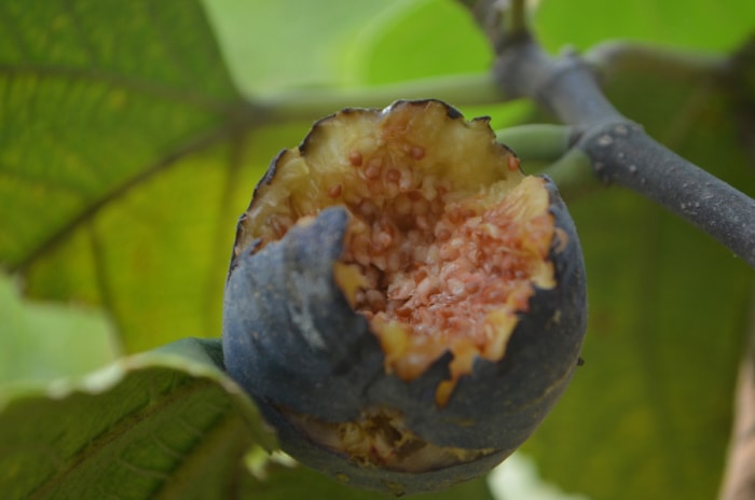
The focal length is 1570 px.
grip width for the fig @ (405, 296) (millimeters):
44
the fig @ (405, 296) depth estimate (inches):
8
